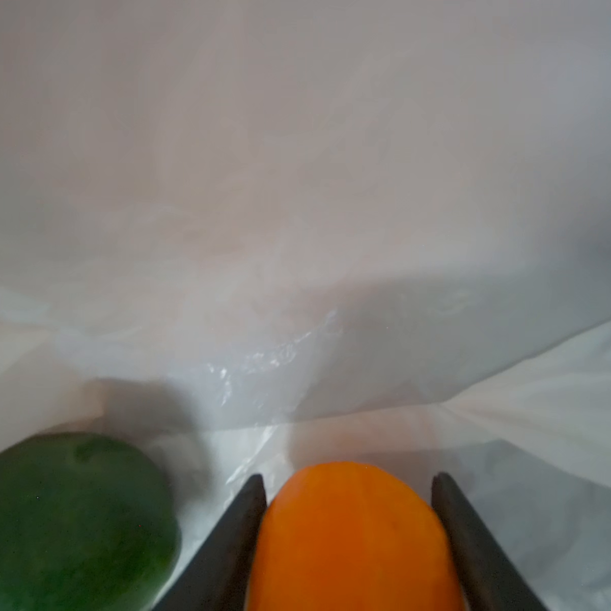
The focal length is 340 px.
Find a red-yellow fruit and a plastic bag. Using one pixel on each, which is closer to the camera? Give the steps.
Red-yellow fruit: at (353, 550), depth ≈ 6.9 cm
Plastic bag: at (231, 223), depth ≈ 12.7 cm
Compare the depths: 6.9 < 12.7
Answer: red-yellow fruit
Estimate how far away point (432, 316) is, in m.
0.109
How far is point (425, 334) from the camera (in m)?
0.109
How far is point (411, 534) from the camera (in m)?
0.073
